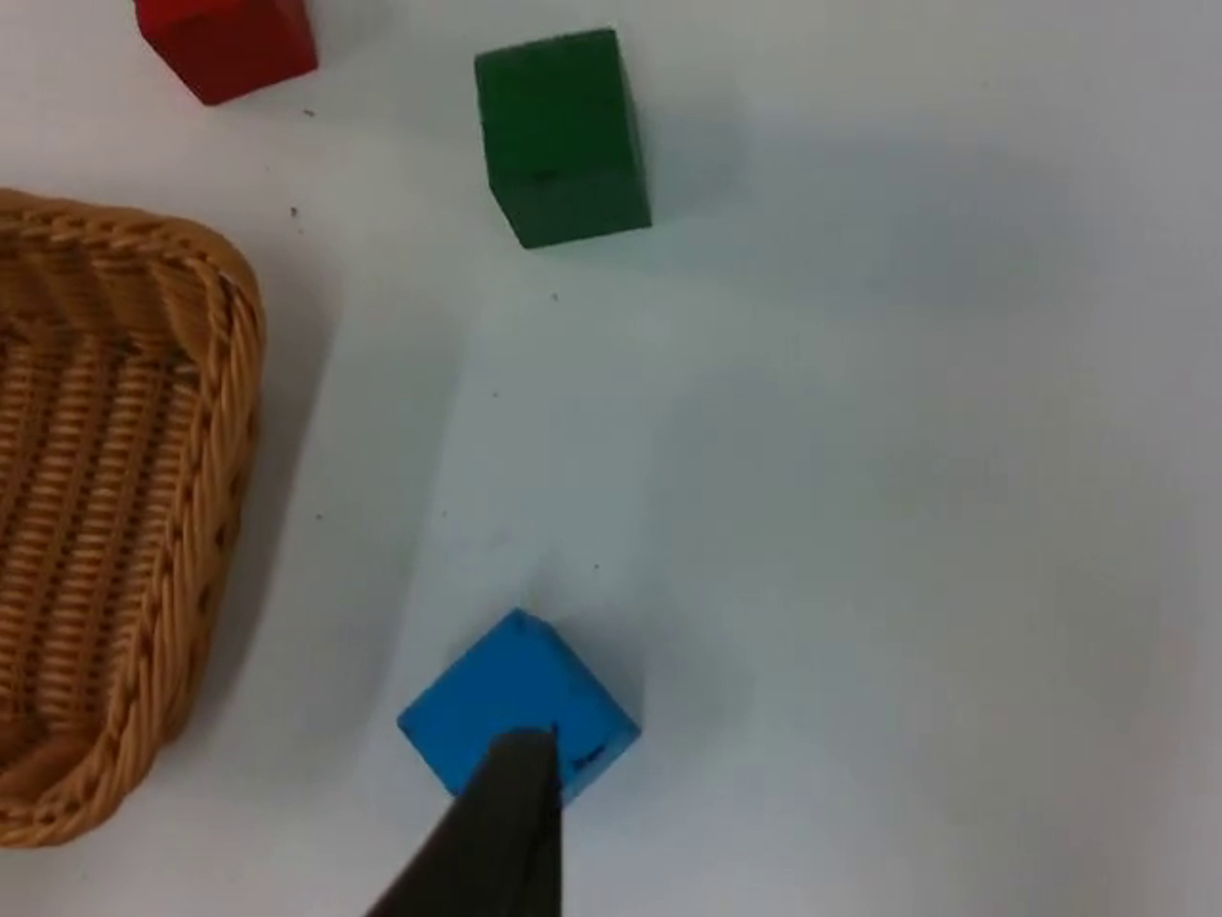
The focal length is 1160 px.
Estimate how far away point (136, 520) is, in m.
0.419
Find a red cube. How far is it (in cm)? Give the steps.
Location: (226, 48)
Opposite edges: (157, 52), (316, 52)
Apparent span = 316 - 157 = 159 px
Actual span ≈ 5.7 cm
Distance = focal length * actual span / apparent span = 1160 * 5.7 / 159 = 41.6 cm
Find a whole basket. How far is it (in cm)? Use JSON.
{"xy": [128, 306], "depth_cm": 40.9}
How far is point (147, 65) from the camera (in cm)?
47.2
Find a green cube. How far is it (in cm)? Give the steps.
Location: (562, 148)
Opposite edges: (541, 40), (579, 237)
Apparent span = sqrt((579 - 541)^2 + (237 - 40)^2) = 201 px
Actual span ≈ 6.6 cm
Distance = focal length * actual span / apparent span = 1160 * 6.6 / 201 = 38.1 cm
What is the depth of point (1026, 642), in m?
0.372
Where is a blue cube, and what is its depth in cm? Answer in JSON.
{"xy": [520, 679], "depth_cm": 34.3}
